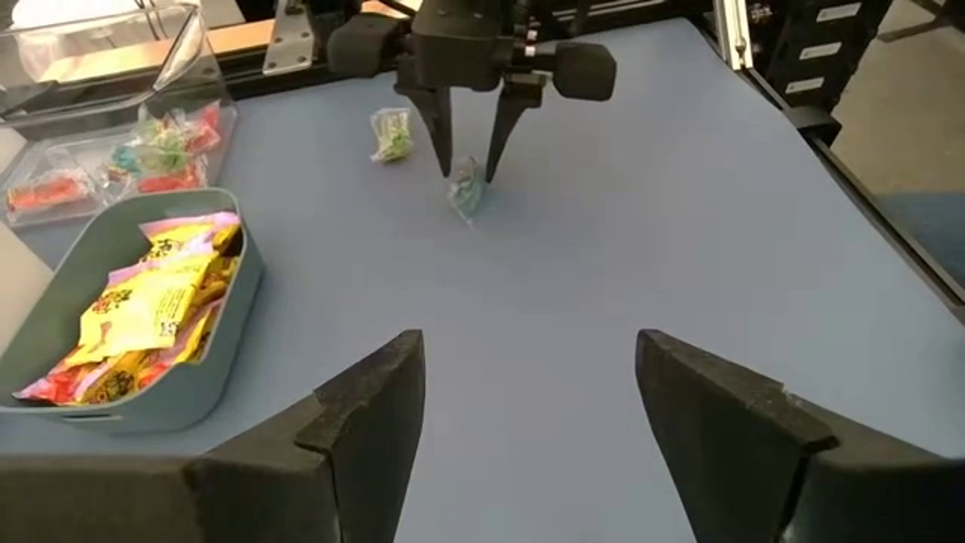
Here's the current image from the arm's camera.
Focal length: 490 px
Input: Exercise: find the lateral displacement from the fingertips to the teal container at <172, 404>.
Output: left: 18.2cm
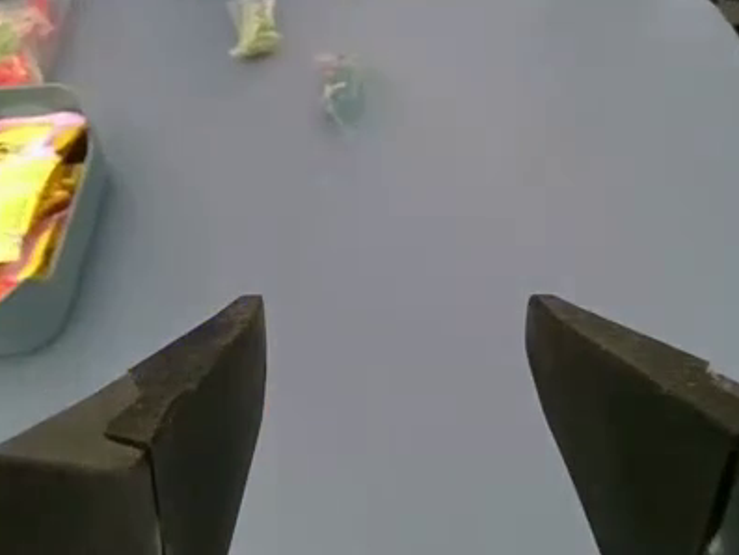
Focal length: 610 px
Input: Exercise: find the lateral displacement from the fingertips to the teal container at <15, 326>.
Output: left: 17.1cm
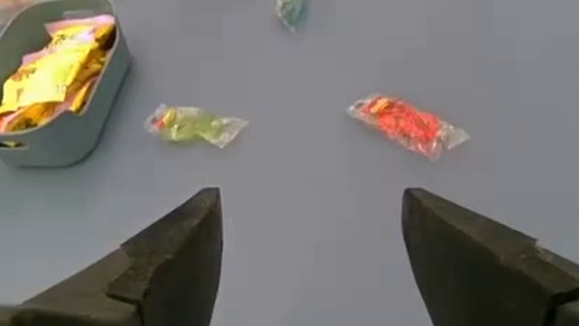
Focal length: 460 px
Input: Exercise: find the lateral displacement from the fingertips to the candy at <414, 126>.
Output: right: 8.9cm
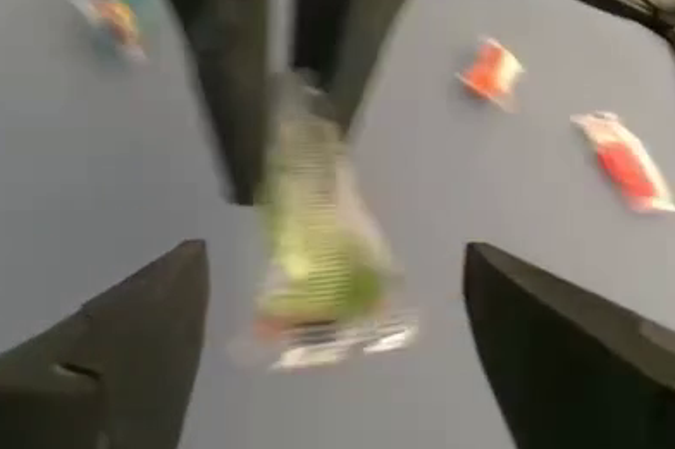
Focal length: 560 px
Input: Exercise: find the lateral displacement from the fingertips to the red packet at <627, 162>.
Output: right: 20.5cm
